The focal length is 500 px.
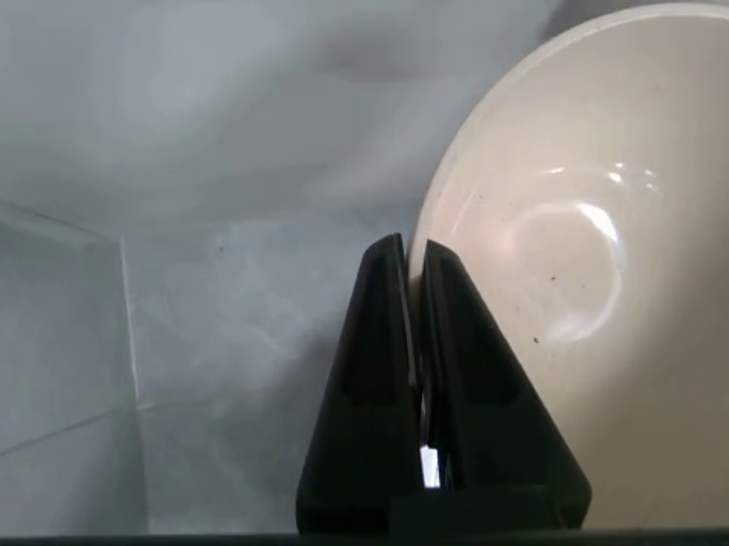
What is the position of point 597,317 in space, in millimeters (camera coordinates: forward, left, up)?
(168, -80, -15)

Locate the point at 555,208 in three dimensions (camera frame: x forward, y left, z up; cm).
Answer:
(16.1, -6.2, 2.1)

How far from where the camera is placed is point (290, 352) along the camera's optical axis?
0.69m

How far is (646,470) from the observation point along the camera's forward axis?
14.9cm

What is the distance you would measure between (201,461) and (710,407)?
0.65 m

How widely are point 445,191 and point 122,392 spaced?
64.5cm

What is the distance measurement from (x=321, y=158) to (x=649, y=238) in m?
0.29

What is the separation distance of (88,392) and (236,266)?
0.23 m

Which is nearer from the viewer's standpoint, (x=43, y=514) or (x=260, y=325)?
(x=43, y=514)

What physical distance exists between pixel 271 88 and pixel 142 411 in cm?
54.9

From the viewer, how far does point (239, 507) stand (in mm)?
669

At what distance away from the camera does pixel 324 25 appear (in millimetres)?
222

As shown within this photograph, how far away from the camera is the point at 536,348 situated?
163mm

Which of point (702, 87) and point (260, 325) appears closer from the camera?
point (702, 87)

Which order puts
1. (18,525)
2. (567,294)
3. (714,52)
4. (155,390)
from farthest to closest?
1. (155,390)
2. (18,525)
3. (567,294)
4. (714,52)

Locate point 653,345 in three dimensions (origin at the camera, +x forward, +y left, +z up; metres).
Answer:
(0.166, -0.099, -0.025)

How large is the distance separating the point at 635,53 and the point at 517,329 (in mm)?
86

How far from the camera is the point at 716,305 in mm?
161

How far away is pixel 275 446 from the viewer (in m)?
0.68

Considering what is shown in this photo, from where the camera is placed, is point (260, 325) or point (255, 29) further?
point (260, 325)

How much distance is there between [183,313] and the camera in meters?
0.68

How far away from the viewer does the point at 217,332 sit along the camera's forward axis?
680 mm

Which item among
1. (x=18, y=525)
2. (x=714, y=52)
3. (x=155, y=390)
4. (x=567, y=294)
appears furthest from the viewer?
(x=155, y=390)
